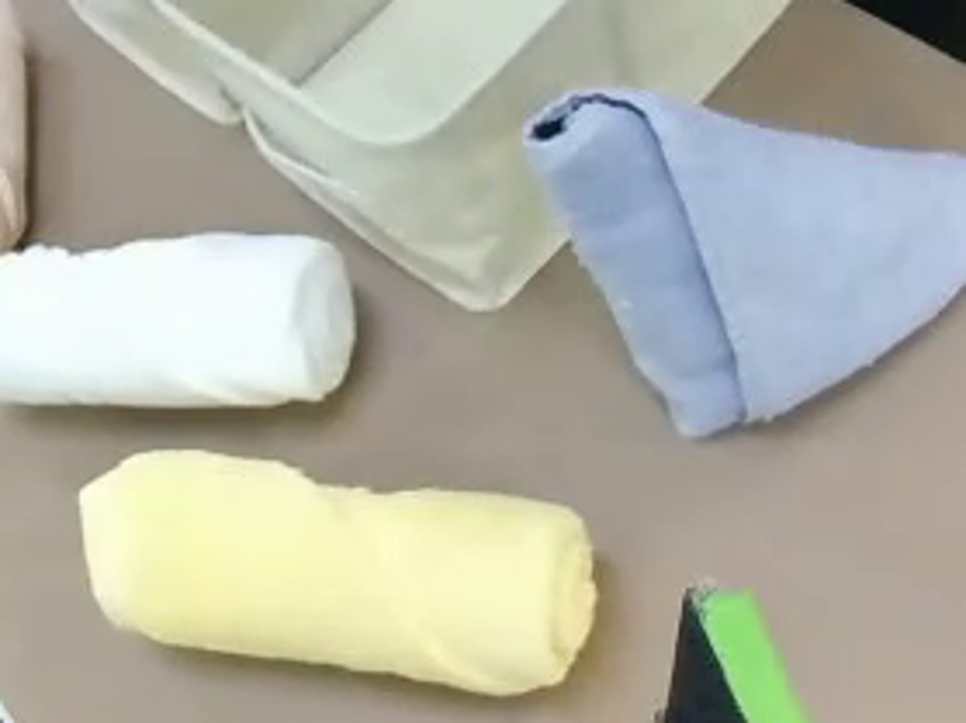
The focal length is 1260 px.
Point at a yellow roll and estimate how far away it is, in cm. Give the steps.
Pixel: (337, 572)
Endpoints: (323, 665), (348, 487)
Apparent size = √((348 − 323)² + (665 − 487)²) = 180 px
Real size ≈ 7.9 cm
Depth = focal length × real size / apparent size = 1260 × 7.9 / 180 = 55.3 cm
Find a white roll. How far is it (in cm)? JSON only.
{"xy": [154, 319], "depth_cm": 62.7}
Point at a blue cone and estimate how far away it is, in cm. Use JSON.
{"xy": [770, 247], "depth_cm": 48.1}
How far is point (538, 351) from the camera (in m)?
0.617
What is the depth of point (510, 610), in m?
0.481
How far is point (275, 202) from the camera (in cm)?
73.1
